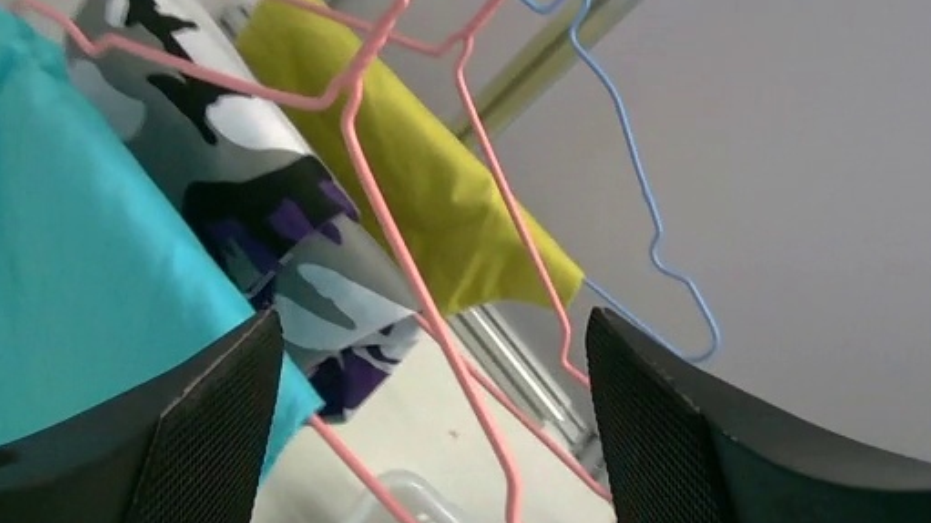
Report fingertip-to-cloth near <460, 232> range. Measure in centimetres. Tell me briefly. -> It's 33.6 cm.
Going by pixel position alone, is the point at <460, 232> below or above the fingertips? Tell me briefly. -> The point at <460, 232> appears above the fingertips in the shot.
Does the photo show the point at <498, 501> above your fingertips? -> No.
